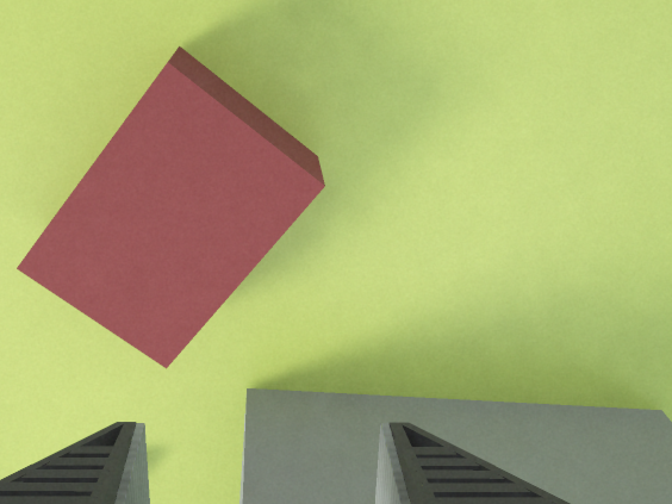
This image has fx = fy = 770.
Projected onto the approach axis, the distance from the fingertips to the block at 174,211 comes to 10.4 cm.
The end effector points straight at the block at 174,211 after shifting 2.5 cm to the left and 1.0 cm up.
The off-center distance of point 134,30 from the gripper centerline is 3.8 cm to the left.
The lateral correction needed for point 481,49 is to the right.
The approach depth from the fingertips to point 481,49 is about 13.3 cm.
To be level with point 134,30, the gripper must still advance 13.3 cm.
